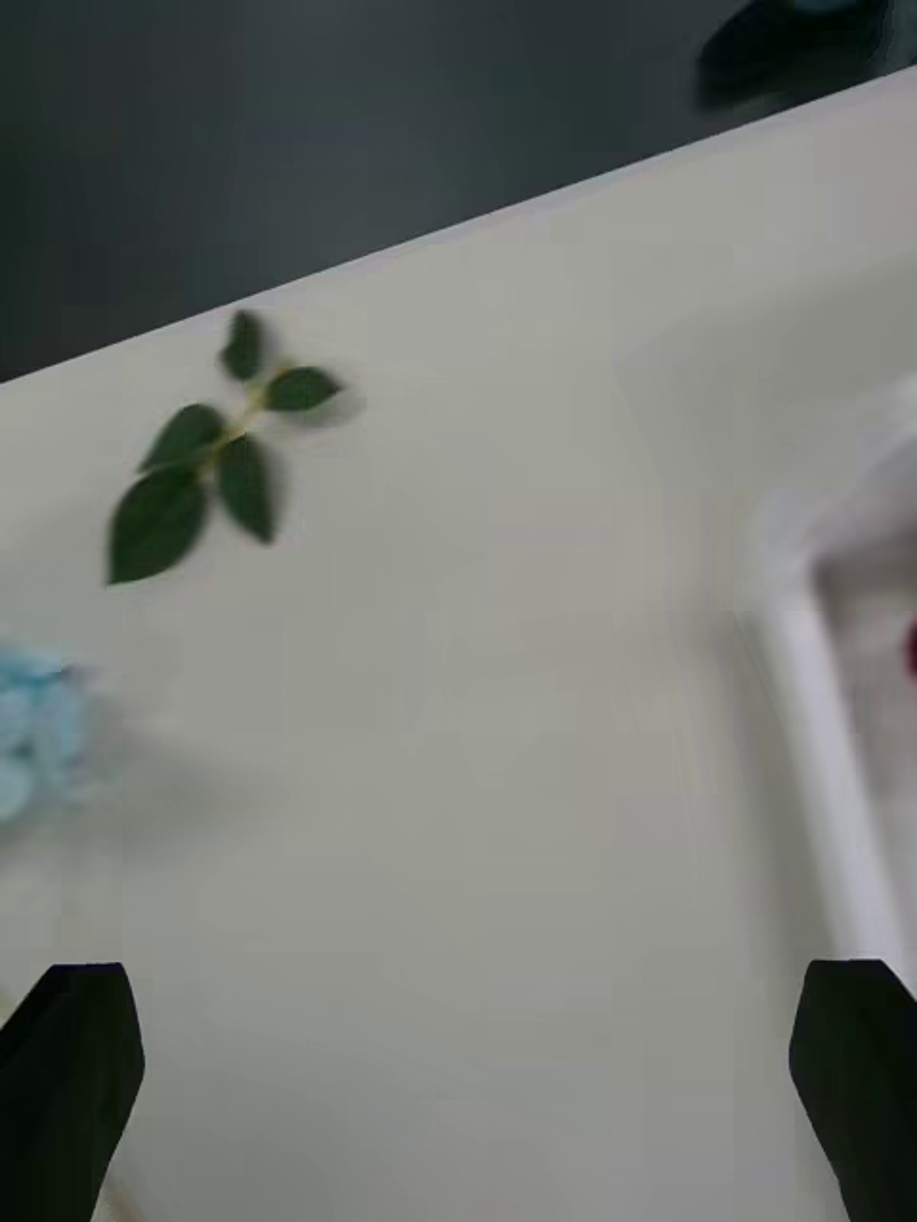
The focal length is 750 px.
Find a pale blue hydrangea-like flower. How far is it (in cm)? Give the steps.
Location: (42, 711)
Edge pixels: (42, 652), (42, 795)
Apparent size = 795 - 652 = 143 px
Physical size ~ 7.7 cm
Distance = focal length * physical size / apparent size = 750 * 7.7 / 143 = 40.4 cm
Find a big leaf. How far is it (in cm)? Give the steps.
Location: (153, 524)
Edge pixels: (157, 470), (157, 571)
Apparent size = 571 - 470 = 101 px
Physical size ~ 5.4 cm
Distance = focal length * physical size / apparent size = 750 * 5.4 / 101 = 40.1 cm
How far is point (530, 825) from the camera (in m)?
0.308
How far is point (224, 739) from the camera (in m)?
0.362
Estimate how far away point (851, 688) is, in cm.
27.5
